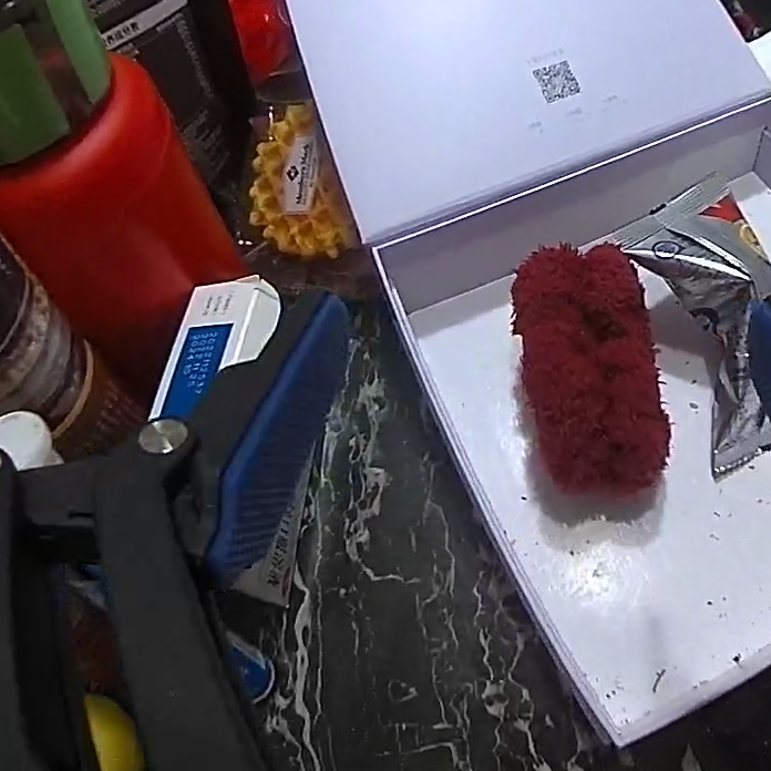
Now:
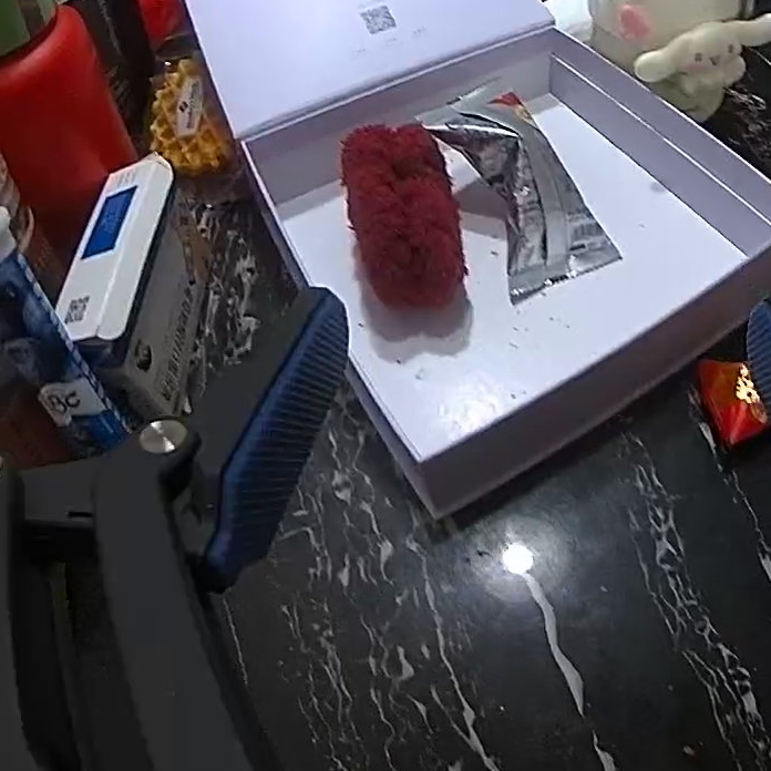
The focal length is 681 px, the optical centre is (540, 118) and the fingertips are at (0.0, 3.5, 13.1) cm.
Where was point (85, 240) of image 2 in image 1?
[164, 391]
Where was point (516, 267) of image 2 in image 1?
[726, 439]
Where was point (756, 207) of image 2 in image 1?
out of view
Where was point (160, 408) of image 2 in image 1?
[265, 598]
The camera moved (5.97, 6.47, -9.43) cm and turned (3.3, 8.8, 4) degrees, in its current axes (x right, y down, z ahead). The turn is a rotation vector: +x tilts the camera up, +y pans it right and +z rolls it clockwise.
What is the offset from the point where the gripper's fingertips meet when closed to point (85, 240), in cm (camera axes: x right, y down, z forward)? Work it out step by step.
Match in image 1: (164, 391)
Lens distortion: too large to triangulate
Depth ≈ 27.4 cm
Right of the camera ≈ -22.1 cm
Down from the camera ≈ 6.0 cm
From the fingertips = (right, down, depth) - fingertips = (-22.1, 6.0, 27.4) - (0.0, 3.5, 13.1) = (-22.1, 2.5, 14.3) cm
Would closing now pinch that exact spot? no
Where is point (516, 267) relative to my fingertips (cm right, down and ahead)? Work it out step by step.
Match in image 1: (726, 439)
Lens distortion: too large to triangulate
Depth ≈ 34.4 cm
Right of the camera ≈ -1.2 cm
Down from the camera ≈ 7.7 cm
From the fingertips = (right, down, depth) - fingertips = (-1.2, 7.7, 34.4) - (0.0, 3.5, 13.1) = (-1.2, 4.2, 21.3) cm
Would closing now pinch that exact spot? no
